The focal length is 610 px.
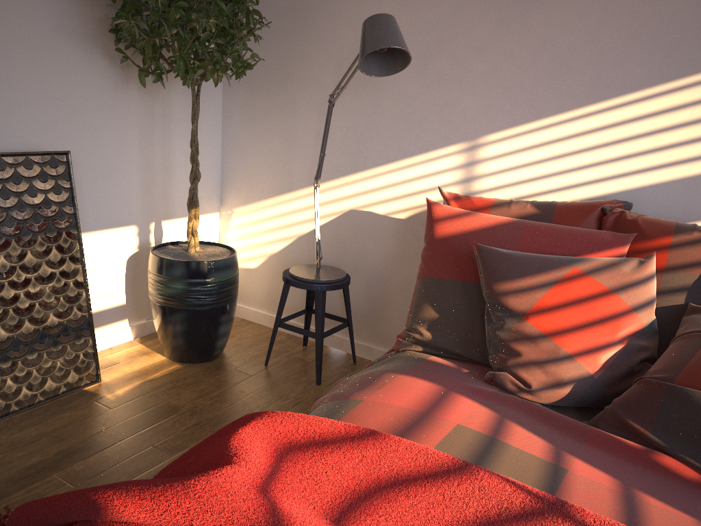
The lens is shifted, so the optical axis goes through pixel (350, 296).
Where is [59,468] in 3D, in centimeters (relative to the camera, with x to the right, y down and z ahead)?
(-102, 60, 213)

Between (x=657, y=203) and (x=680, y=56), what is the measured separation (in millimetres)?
535

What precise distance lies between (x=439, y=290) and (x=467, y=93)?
1032mm

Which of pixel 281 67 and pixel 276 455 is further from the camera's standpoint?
pixel 281 67

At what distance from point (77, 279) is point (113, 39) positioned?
1.11 metres

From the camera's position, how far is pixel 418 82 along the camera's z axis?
109 inches

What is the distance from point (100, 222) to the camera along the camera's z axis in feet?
9.55

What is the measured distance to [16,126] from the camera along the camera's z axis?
247 cm

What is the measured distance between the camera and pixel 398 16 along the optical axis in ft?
9.00

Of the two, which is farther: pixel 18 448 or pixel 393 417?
pixel 18 448

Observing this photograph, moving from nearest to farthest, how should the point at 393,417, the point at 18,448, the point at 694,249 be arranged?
the point at 393,417
the point at 694,249
the point at 18,448

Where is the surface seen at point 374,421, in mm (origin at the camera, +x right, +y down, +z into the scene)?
(60, 318, 1539)

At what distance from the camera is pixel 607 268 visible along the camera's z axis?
6.43 ft

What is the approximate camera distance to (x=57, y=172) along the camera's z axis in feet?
8.17

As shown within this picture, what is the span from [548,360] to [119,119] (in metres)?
2.25

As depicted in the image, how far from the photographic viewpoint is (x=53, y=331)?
8.35 ft

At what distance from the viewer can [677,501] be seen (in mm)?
1350

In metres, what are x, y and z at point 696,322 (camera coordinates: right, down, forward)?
(1.03, 0.08, 1.80)

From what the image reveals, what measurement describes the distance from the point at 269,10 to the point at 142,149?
96cm

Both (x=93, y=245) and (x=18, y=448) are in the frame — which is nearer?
(x=18, y=448)

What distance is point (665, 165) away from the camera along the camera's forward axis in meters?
2.31

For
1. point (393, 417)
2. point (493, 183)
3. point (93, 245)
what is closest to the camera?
point (393, 417)

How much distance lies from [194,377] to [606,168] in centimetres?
203
